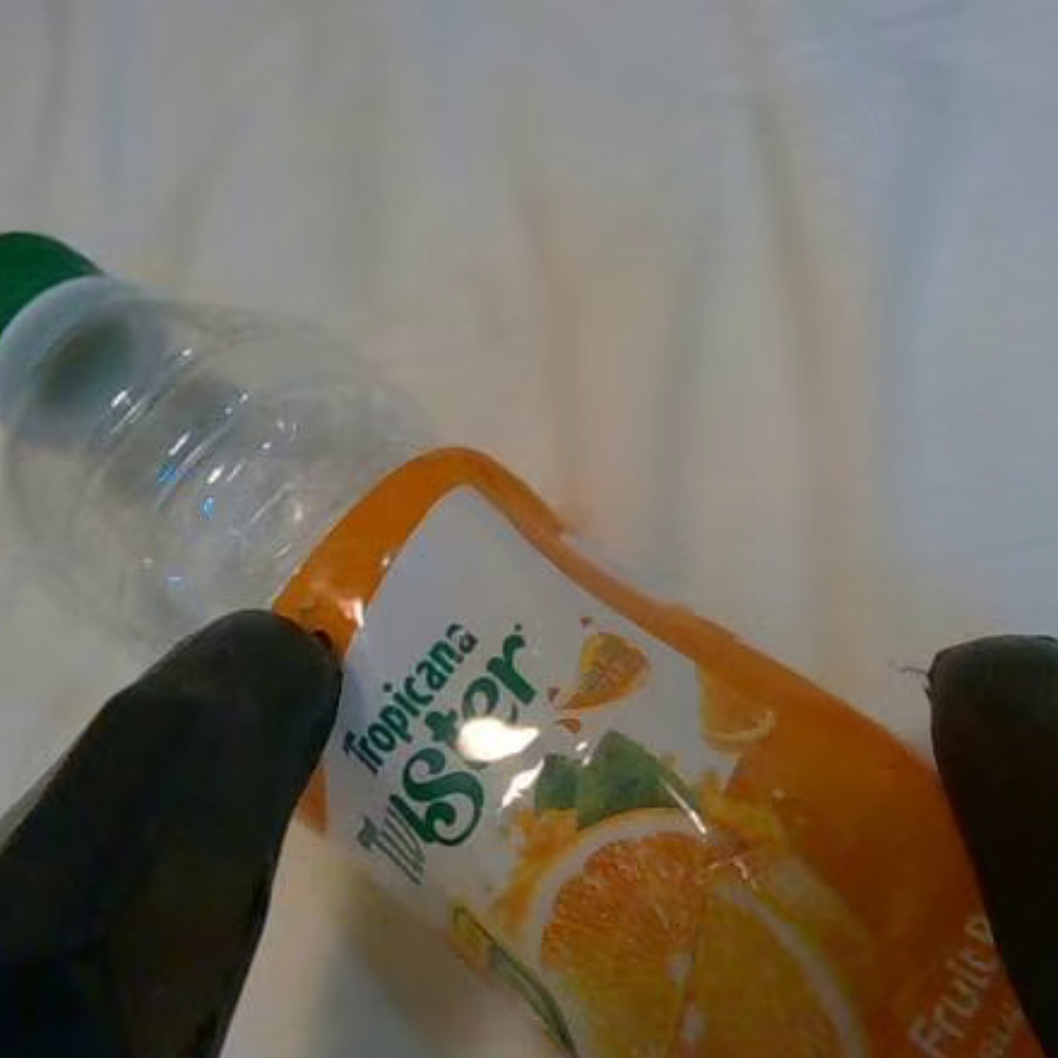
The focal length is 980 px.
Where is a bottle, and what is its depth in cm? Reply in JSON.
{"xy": [672, 842], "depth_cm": 9.2}
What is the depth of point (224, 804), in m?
0.074
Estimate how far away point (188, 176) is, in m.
0.220
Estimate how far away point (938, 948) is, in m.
0.085
